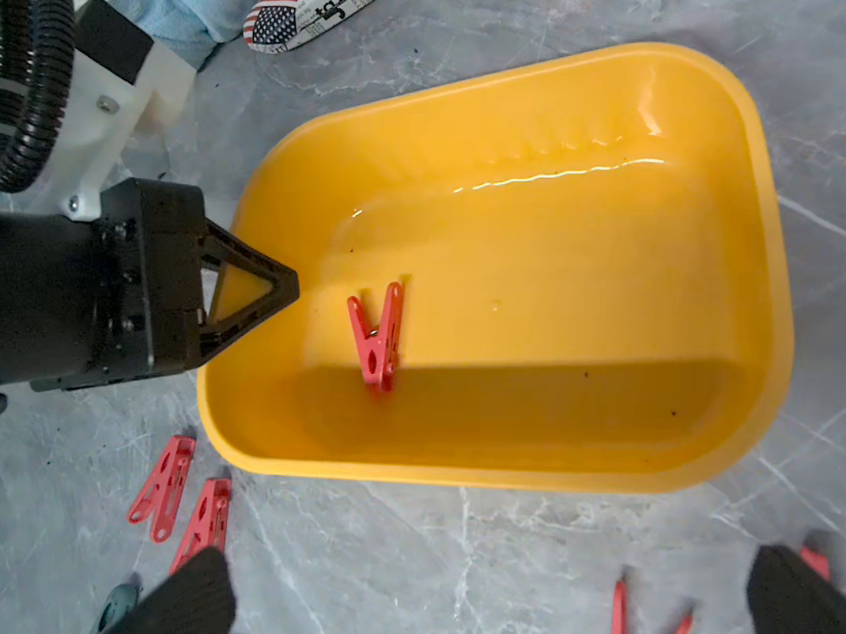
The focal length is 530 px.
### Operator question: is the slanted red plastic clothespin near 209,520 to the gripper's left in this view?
yes

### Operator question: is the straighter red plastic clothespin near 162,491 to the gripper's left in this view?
yes

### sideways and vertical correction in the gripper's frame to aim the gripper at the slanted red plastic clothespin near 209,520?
151 mm left, then 162 mm down

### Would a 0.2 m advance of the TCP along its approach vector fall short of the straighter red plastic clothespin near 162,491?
no

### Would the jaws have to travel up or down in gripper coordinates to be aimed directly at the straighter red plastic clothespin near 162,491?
down

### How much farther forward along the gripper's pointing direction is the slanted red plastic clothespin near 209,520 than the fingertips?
146 mm

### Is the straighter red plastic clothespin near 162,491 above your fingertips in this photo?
yes

